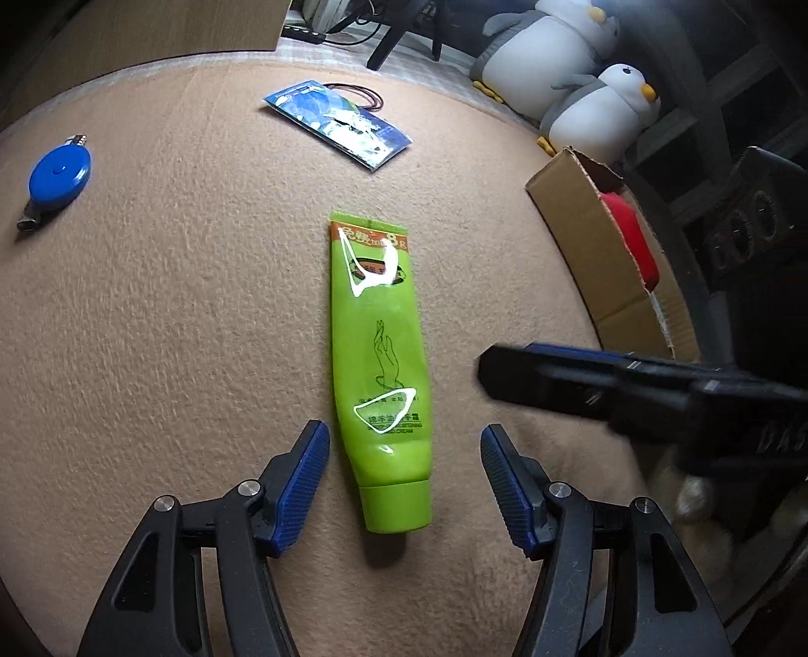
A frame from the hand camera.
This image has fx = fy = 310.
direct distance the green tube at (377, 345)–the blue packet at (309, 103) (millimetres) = 192
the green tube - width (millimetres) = 40
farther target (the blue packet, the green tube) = blue packet
